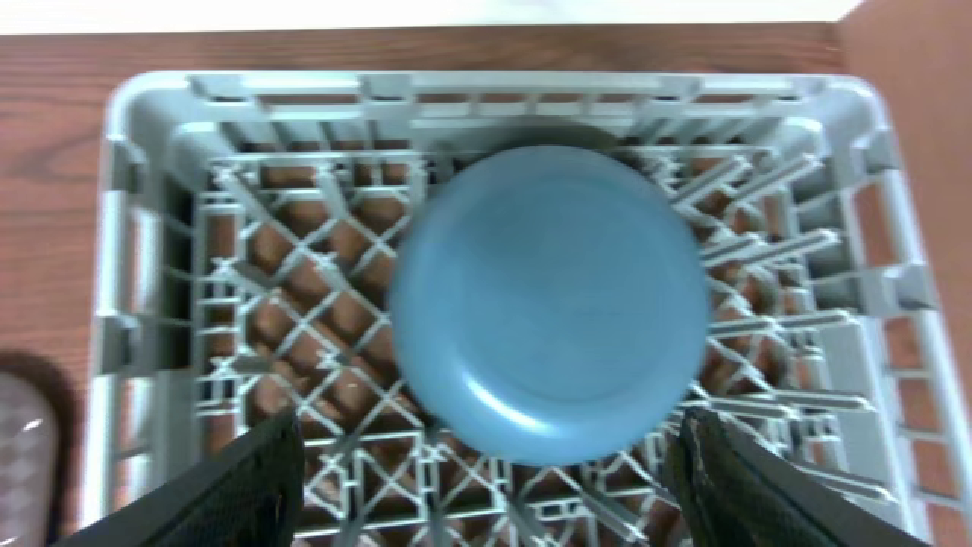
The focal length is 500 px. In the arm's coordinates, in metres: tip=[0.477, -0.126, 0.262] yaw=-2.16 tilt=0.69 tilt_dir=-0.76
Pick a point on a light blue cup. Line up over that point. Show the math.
Light blue cup: pixel (552, 301)
Where the gripper would land: (434, 414)
Error right in the picture ~ 0.058 m
Error up in the picture ~ 0.058 m
Picture right, in the arm's axes = (cos(yaw), sin(yaw)) = (cos(-2.16), sin(-2.16)) = (-0.556, -0.831)
Picture up, in the arm's axes = (-sin(yaw), cos(yaw)) = (0.831, -0.556)
Move = error right * picture right + error up * picture up = 0.058 * (-0.556, -0.831) + 0.058 * (0.831, -0.556) = (0.016, -0.080) m
Target = tip + move = (0.477, -0.126) + (0.016, -0.080) = (0.493, -0.206) m
Length of the move = sqrt(0.016**2 + (-0.080)**2) = 0.082 m
Lined up to begin with (within 0.02 m)? 0.082 >= 0.02, so no
